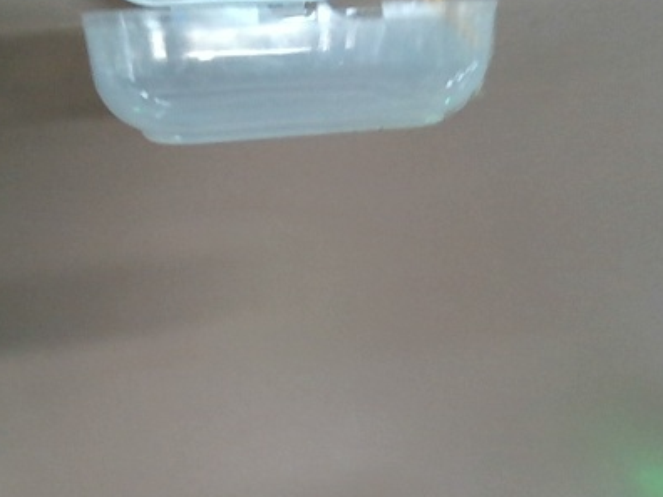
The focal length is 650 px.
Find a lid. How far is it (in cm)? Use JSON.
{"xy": [248, 71], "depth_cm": 14.4}
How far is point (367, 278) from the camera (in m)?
0.350
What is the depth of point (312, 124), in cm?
15.4
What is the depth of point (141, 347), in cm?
33.6
